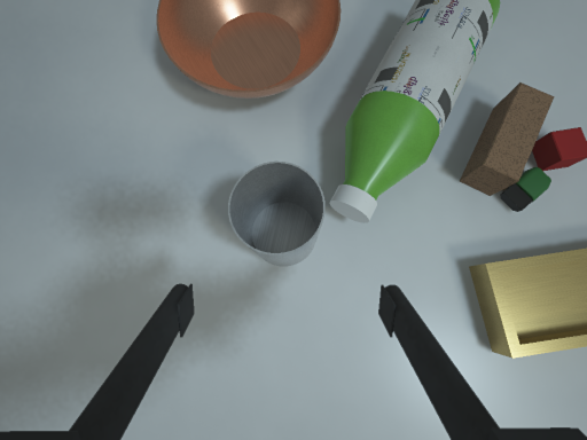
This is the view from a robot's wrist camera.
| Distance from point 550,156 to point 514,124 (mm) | 46 mm |
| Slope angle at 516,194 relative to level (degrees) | 3° |
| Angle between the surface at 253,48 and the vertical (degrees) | 90° |
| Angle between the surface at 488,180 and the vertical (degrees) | 0° |
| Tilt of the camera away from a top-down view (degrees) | 13° |
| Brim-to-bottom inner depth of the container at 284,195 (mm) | 76 mm |
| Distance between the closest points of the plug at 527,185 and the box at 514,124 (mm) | 5 mm |
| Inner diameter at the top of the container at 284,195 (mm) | 51 mm |
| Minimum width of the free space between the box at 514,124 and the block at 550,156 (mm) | 13 mm |
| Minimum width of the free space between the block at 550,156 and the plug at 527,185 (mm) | 7 mm |
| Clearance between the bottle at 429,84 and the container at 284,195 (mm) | 11 mm |
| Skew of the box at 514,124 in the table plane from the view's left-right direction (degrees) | 61° |
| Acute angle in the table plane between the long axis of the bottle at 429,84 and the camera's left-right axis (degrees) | 61° |
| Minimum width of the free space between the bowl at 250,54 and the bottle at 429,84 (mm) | 38 mm |
